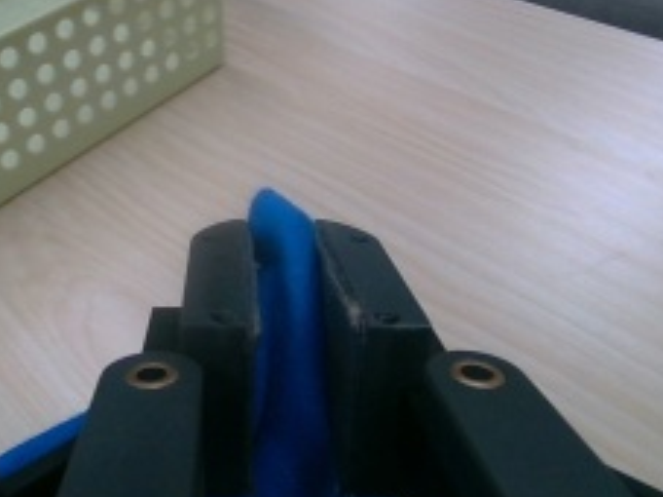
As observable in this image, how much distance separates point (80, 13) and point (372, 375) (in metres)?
0.247

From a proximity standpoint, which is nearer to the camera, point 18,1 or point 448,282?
point 448,282

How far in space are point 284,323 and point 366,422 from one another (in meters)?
0.020

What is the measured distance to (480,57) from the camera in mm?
387

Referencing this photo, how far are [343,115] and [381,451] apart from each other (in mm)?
278

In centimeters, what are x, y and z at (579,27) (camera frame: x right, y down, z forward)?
(14.8, -13.4, 41.2)

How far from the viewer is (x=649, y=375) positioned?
0.245 m

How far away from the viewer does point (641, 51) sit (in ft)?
1.298

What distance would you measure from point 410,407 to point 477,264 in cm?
20.4

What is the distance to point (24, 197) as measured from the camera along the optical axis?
28.8 cm

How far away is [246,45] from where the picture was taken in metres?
0.389

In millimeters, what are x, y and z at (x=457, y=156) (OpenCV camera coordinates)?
(59, -45, 323)

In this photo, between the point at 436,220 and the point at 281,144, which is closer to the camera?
the point at 436,220

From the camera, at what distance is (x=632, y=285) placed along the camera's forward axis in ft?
0.898

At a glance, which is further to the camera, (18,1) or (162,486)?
(18,1)

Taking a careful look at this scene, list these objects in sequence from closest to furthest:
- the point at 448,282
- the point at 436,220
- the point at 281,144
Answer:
the point at 448,282, the point at 436,220, the point at 281,144

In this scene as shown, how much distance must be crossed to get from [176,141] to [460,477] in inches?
11.16

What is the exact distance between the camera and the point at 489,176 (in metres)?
0.314

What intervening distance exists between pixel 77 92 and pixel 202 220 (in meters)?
0.088

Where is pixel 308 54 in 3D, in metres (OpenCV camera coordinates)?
(-0.015, -0.117, 0.383)

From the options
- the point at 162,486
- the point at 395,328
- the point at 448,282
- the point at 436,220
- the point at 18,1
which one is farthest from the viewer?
the point at 18,1

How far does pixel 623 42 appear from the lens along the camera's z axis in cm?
40.2

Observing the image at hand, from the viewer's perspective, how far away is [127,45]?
0.972ft
